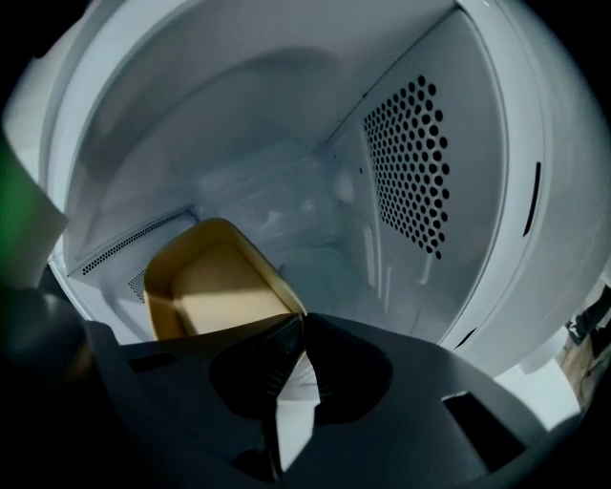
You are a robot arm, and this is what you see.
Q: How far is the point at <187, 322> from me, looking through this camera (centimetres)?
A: 12.2cm
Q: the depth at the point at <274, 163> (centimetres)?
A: 22.3cm
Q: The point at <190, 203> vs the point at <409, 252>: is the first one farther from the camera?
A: yes
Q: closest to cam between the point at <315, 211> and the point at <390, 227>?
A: the point at <390, 227>
